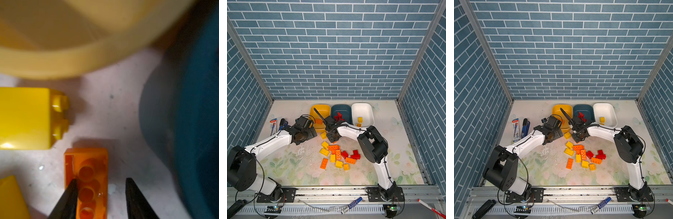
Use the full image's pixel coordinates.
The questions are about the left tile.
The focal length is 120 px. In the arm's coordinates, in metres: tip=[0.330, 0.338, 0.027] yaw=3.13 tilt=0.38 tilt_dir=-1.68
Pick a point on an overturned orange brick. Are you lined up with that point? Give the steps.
Overturned orange brick: at (93, 161)
Where the gripper would land: (98, 184)
Offset right in the image ≈ -0.005 m
Offset up in the image ≈ 0.018 m
Image right, in the arm's axes = (cos(yaw), sin(yaw)) = (cos(3.13), sin(3.13)) = (-1.000, 0.012)
Image up, in the arm's axes = (-sin(yaw), cos(yaw)) = (-0.012, -1.000)
Move = offset right × image right + offset up × image up = -0.005 × (-1.000, 0.012) + 0.018 × (-0.012, -1.000) = (0.005, -0.018) m
Target = tip + move = (0.330, 0.338) + (0.005, -0.018) = (0.335, 0.320) m
Distance to move = √(0.005² + (-0.018)²) = 0.019 m
Lined up (within 0.02 m)? 0.019 < 0.02, so yes
